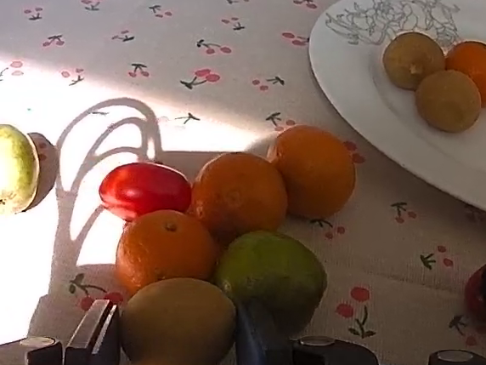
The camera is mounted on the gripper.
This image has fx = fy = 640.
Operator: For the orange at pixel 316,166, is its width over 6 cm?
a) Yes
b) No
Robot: b)
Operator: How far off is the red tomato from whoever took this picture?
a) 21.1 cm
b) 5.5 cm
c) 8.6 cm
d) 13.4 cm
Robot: a)
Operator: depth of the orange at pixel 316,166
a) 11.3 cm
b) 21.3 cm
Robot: b)
